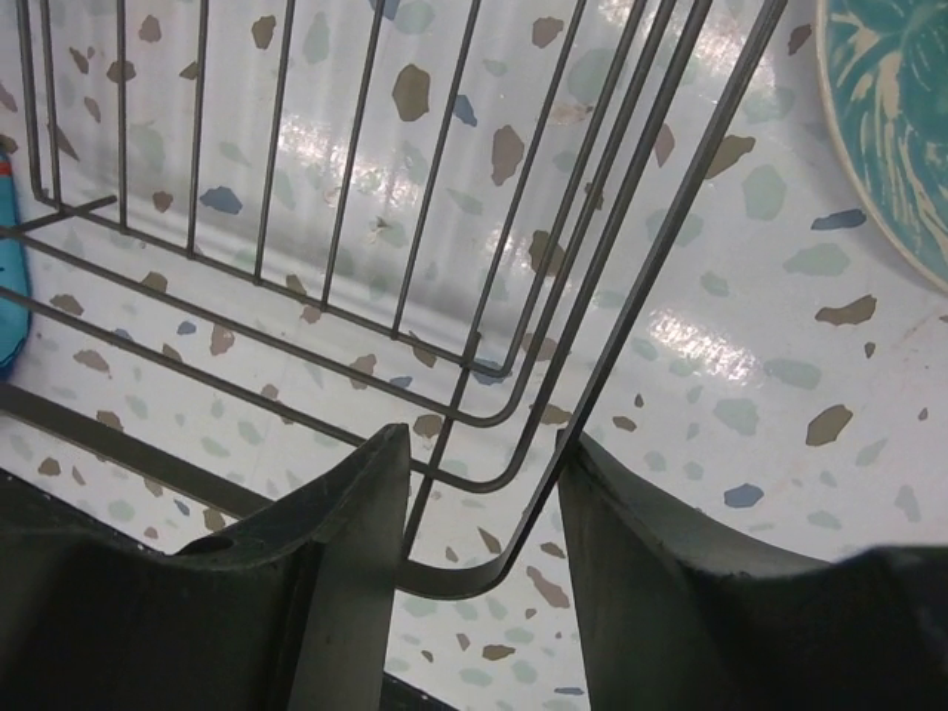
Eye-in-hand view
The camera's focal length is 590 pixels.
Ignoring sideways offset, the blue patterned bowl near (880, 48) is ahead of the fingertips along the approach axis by 88 mm.
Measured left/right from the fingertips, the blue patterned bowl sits 111 mm right.
